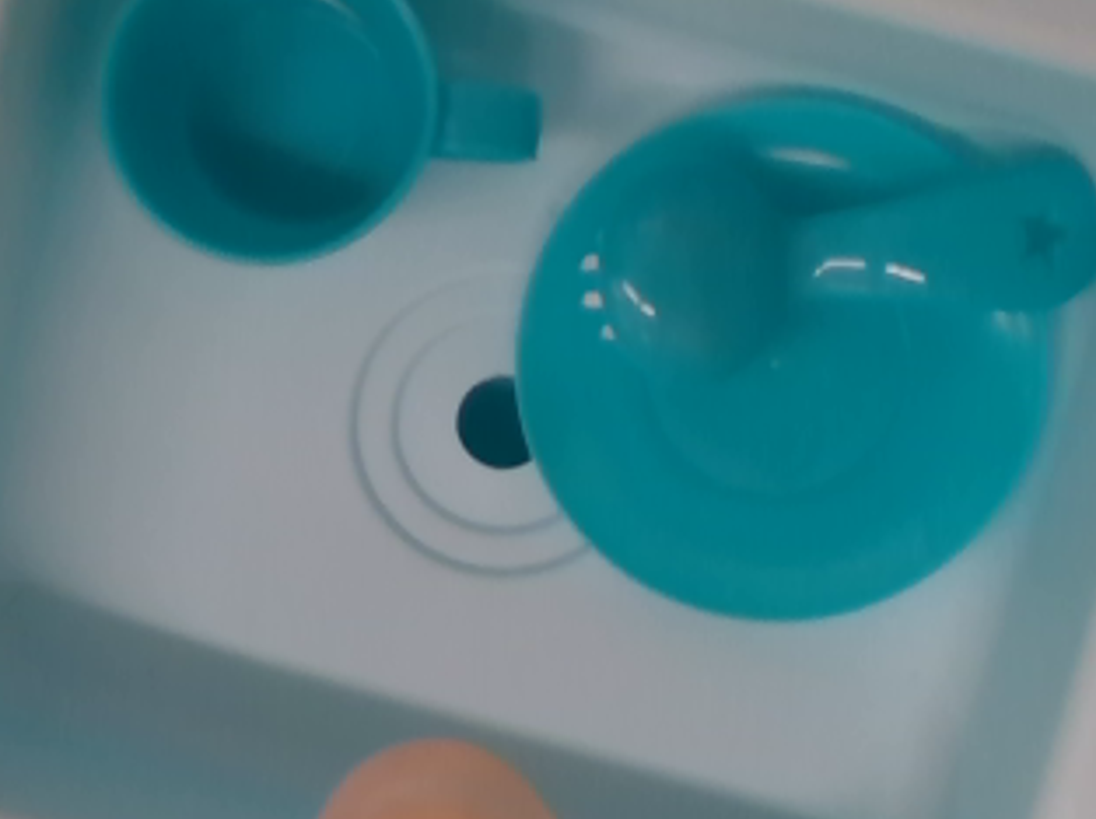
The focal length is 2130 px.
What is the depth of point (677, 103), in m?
0.41
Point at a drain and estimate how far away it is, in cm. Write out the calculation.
Location: (449, 474)
Endpoints: (423, 298), (485, 571)
Size in pixels = sqrt((485 - 423)^2 + (571 - 298)^2) = 280 px
Real size ≈ 5.5 cm
Depth = focal length * real size / size in pixels = 2130 * 5.5 / 280 = 41.8 cm
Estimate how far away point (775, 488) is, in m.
0.41
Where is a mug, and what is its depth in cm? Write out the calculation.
Location: (278, 99)
Endpoints: (120, 167), (421, 25)
Size in pixels = sqrt((421 - 120)^2 + (167 - 25)^2) = 333 px
Real size ≈ 5.9 cm
Depth = focal length * real size / size in pixels = 2130 * 5.9 / 333 = 37.7 cm
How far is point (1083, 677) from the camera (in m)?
0.36
